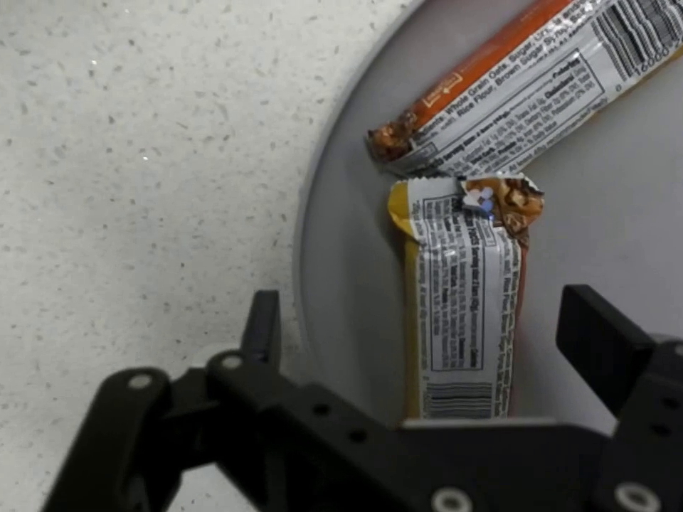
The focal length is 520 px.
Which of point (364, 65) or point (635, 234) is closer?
point (364, 65)

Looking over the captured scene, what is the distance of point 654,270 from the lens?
21.5 cm

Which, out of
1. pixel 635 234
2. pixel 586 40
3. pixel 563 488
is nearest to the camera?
pixel 563 488

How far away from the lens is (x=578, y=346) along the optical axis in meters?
0.153

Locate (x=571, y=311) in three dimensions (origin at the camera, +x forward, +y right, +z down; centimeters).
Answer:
(15.6, 6.8, 1.6)

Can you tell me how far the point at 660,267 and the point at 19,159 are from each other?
259mm

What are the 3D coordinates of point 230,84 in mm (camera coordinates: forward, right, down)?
(190, -41, -63)

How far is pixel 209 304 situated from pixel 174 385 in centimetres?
11.0

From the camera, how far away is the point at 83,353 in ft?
0.757

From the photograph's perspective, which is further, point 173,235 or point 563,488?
point 173,235

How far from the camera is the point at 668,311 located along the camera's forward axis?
222mm

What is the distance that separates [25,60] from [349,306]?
0.154 metres

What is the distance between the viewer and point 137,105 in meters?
0.192

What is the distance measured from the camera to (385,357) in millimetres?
227

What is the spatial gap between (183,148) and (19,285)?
97mm

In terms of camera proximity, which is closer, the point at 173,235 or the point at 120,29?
the point at 120,29

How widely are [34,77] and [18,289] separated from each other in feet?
0.296

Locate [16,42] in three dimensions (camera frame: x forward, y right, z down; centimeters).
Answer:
(18.4, -11.8, -7.8)

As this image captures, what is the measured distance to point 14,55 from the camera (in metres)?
0.185

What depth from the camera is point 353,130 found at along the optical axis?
18.9cm

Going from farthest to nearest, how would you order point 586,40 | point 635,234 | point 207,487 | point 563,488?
point 207,487, point 635,234, point 586,40, point 563,488

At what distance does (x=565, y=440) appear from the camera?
0.091 meters

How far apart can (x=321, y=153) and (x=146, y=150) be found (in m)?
0.070
